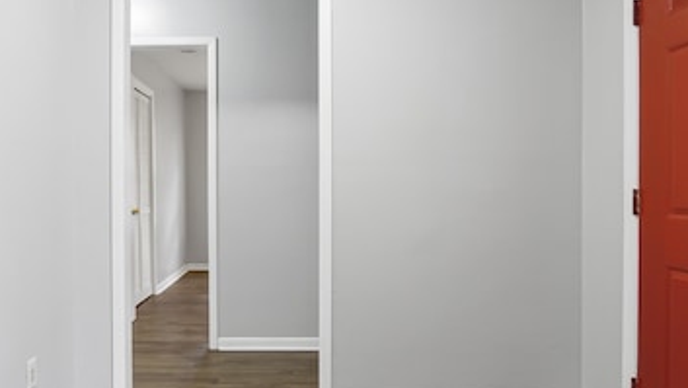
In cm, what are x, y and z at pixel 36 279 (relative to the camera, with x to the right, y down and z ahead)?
(-124, 34, 240)

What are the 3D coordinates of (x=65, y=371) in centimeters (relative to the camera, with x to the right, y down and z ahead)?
(-125, 79, 269)

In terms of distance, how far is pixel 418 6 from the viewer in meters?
2.91

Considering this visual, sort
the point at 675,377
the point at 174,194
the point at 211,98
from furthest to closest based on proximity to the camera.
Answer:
the point at 174,194 → the point at 211,98 → the point at 675,377

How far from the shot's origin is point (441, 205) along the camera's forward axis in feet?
9.66

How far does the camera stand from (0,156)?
6.87 ft

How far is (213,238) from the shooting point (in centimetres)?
410

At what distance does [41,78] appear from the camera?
2467 millimetres

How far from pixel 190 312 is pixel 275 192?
1869mm

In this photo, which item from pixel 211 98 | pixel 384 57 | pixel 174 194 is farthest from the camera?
pixel 174 194

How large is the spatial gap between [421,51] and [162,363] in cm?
240

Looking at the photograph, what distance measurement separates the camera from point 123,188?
284 centimetres

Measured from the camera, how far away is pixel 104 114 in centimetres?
279

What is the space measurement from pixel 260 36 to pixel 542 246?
2313mm

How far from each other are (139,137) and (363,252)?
12.8ft

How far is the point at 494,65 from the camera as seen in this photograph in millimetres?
2950

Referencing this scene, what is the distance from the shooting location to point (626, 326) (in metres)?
2.65

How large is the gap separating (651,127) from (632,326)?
80cm

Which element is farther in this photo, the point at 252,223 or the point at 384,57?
the point at 252,223

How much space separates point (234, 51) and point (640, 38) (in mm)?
2494

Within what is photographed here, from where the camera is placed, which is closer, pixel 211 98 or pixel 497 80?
pixel 497 80

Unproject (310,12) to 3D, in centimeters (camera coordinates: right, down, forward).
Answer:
(-24, -124, 424)

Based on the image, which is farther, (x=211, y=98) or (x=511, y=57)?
(x=211, y=98)
